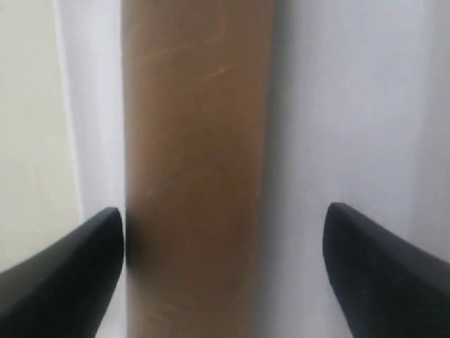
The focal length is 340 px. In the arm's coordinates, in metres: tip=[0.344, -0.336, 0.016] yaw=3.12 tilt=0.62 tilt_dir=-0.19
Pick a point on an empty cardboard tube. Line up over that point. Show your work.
Empty cardboard tube: at (197, 141)
Spot straight below the gripper: (228, 245)
Offset right in the image ~ -0.004 m
Offset up in the image ~ 0.038 m
Image right, in the arm's axes = (cos(yaw), sin(yaw)) = (cos(3.12), sin(3.12)) = (-1.000, 0.022)
Image up, in the arm's axes = (-sin(yaw), cos(yaw)) = (-0.022, -1.000)
Move = offset right * image right + offset up * image up = -0.004 * (-1.000, 0.022) + 0.038 * (-0.022, -1.000) = (0.003, -0.038) m
Goal = tip + move = (0.344, -0.336) + (0.003, -0.038) = (0.347, -0.374) m
Length of the move = sqrt(0.003**2 + (-0.038)**2) = 0.038 m
Lined up before moving (within 0.02 m)? 0.038 >= 0.02, so no
